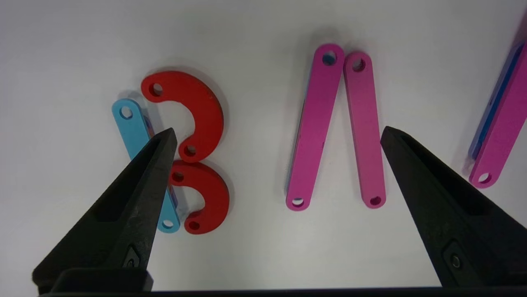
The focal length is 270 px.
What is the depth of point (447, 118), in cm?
19.6
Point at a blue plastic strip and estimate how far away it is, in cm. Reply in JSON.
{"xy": [132, 125], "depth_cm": 18.9}
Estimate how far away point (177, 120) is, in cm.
19.9
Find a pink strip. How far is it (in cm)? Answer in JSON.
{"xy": [324, 78], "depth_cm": 17.6}
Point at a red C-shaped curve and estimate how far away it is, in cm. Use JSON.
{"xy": [183, 90], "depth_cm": 18.3}
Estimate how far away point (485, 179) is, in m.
0.21
